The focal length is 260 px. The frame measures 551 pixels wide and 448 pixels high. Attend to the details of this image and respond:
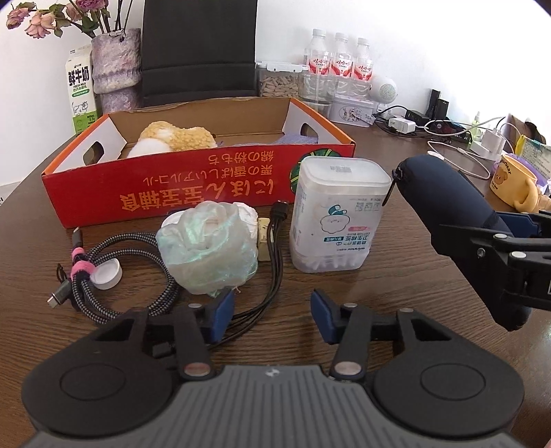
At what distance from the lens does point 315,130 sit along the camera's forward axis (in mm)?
329

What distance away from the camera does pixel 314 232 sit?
0.584 ft

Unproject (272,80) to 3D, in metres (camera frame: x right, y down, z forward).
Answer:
(-0.002, -0.330, 0.497)

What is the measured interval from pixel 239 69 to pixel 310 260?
0.466 m

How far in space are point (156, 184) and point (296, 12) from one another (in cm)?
58.6

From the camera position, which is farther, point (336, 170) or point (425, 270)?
point (425, 270)

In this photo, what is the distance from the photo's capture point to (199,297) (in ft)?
0.576

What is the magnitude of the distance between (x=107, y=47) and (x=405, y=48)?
774 millimetres

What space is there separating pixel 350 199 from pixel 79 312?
220mm

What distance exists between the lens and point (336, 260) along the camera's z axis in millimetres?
199

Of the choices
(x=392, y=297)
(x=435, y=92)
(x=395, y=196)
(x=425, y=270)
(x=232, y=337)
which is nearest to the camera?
(x=232, y=337)

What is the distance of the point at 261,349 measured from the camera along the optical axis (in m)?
0.153

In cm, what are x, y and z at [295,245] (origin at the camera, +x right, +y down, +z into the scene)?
(1.7, 1.1, 19.7)

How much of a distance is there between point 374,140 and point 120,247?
0.491 metres

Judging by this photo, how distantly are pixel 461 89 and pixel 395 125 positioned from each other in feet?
1.342

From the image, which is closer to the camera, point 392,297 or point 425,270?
point 392,297

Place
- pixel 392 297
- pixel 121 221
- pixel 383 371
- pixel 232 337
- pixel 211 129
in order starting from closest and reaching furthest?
1. pixel 383 371
2. pixel 232 337
3. pixel 392 297
4. pixel 121 221
5. pixel 211 129

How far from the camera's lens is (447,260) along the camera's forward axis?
0.735ft

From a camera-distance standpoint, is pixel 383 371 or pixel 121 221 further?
pixel 121 221

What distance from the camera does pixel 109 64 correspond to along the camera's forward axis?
389mm

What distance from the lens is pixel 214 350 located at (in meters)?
0.149

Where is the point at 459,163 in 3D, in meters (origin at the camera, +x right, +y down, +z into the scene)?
(0.430, -0.155, 0.465)

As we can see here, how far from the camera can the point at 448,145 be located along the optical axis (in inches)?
21.57
